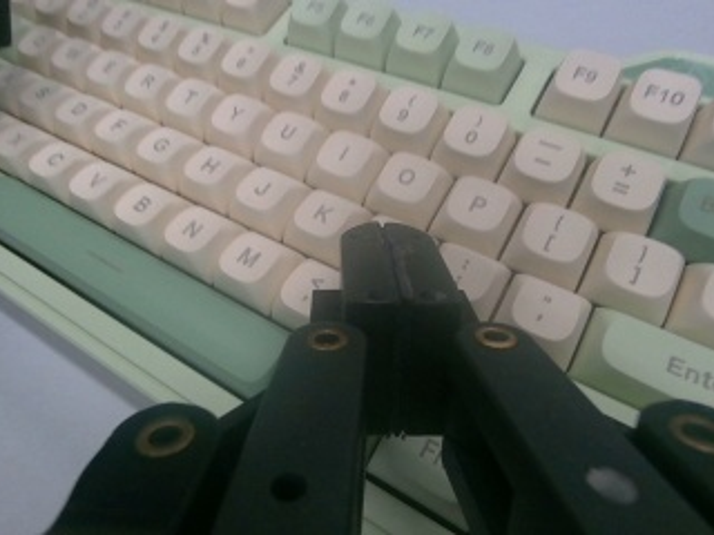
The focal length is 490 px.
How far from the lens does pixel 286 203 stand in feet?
0.41

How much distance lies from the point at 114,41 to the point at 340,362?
0.522 feet

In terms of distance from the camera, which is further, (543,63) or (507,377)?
(543,63)

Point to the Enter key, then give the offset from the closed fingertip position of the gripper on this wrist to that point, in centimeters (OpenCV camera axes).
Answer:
(706, 373), offset (6.1, 1.4, -1.8)

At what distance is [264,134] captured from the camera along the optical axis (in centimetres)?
13.7

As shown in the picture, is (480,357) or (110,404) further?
(110,404)

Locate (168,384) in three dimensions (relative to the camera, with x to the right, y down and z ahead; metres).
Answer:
(-0.044, 0.027, 0.112)

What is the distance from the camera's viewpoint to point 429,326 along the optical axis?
0.249 feet

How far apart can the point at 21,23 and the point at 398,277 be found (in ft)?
0.63

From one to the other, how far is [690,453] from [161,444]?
59mm

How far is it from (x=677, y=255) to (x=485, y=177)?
0.05 meters

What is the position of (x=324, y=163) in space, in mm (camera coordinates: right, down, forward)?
(-9, -28, 129)

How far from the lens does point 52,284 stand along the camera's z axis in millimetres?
129

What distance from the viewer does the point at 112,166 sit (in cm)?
14.0

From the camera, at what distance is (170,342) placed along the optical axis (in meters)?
0.12

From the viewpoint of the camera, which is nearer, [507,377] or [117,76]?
[507,377]

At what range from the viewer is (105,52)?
6.50 inches

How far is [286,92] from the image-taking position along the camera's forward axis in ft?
0.46
